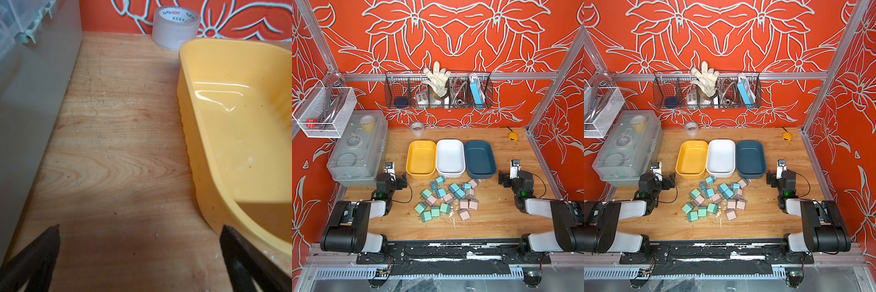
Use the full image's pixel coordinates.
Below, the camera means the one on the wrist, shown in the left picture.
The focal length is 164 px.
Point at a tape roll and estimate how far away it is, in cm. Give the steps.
Position in the image: (175, 27)
Endpoints: (153, 24), (198, 31)
Size in pixels = sqrt((198 - 153)**2 + (31 - 24)**2) = 46 px
Physical size ~ 9.2 cm
Depth = focal length * physical size / size in pixels = 164 * 9.2 / 46 = 32.8 cm
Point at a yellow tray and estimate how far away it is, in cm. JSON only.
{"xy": [257, 132], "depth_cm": 21.8}
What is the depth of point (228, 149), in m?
0.199
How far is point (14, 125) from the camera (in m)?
0.123
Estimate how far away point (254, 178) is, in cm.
17.6
